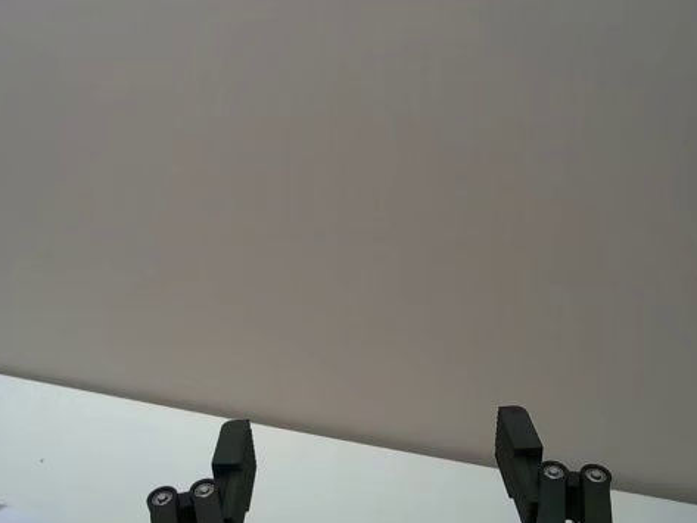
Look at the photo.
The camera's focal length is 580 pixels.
**Find the distance between the spot at pixel (232, 470) and the camera. In cm, please. No need to be exact.**
15 centimetres

**how far away is the spot at pixel (515, 161) from the camera in this shot
In cm, please. No need to be exact.**
37 centimetres

**Tell me if the spot at pixel (349, 498) is beyond 16 centimetres from the camera. (yes/no)**
Yes

**Measure how far the spot at pixel (351, 364) and the spot at pixel (349, 498) are from each other. In cm, please. No need to be exact.**
10 centimetres

**How far does the camera sit from the spot at pixel (339, 125) (cm)? No need to be exact.**
39 centimetres

**Is the spot at pixel (351, 364) more remote from the camera than the spot at pixel (271, 513)? (yes/no)**
Yes

**Please tell me the depth of the spot at pixel (265, 100) as seen from the camera. In cm, please. No need to be exact.**
40 centimetres

